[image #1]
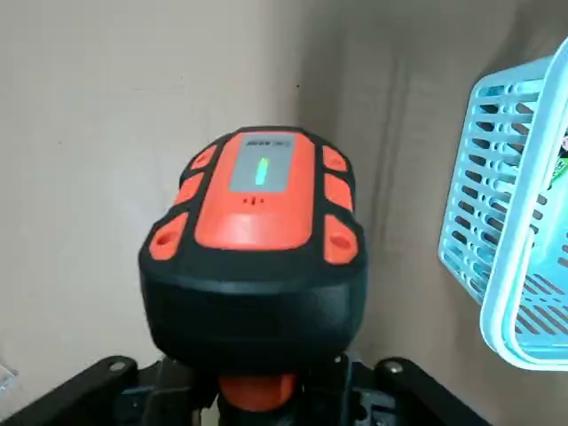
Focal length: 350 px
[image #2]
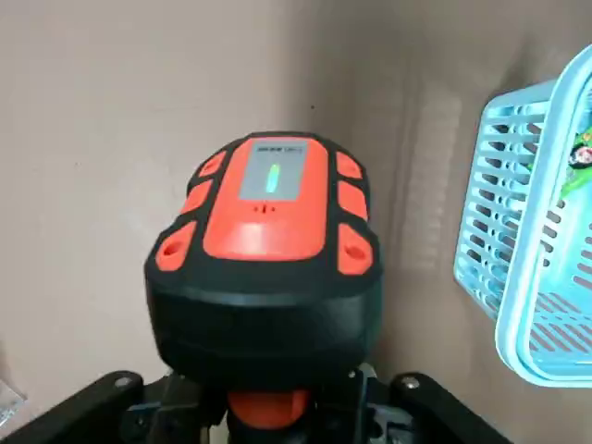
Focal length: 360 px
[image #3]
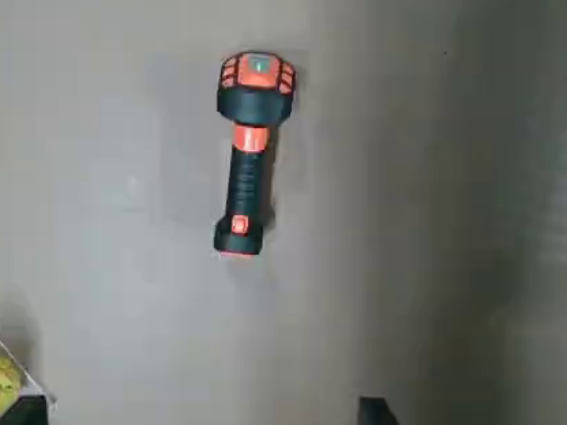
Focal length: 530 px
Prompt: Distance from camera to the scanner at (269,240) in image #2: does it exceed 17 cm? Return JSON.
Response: {"value": false}

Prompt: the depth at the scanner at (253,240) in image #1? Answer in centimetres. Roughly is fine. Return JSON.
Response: {"value_cm": 8}

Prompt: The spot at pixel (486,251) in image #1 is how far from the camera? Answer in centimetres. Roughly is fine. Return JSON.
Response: {"value_cm": 37}

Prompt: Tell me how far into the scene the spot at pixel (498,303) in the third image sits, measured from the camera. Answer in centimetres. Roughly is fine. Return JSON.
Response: {"value_cm": 61}

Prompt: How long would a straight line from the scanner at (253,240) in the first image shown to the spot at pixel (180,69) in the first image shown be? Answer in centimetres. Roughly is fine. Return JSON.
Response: {"value_cm": 39}

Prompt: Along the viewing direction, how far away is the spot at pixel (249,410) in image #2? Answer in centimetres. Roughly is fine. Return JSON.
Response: {"value_cm": 9}

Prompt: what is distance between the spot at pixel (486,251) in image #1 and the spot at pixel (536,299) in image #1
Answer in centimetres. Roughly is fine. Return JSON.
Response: {"value_cm": 12}

